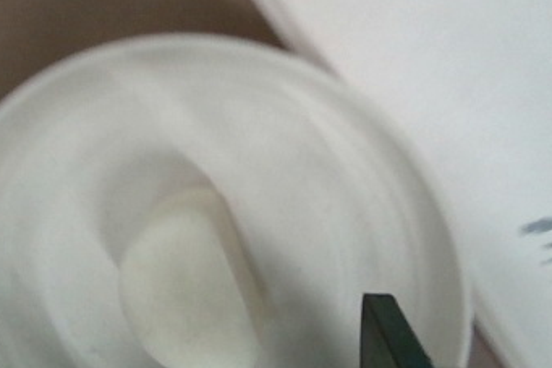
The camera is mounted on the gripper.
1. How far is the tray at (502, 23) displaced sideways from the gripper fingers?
right: 115mm
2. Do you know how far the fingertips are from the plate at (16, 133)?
97mm
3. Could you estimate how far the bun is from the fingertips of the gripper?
65mm
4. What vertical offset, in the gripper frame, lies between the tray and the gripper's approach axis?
up: 82mm
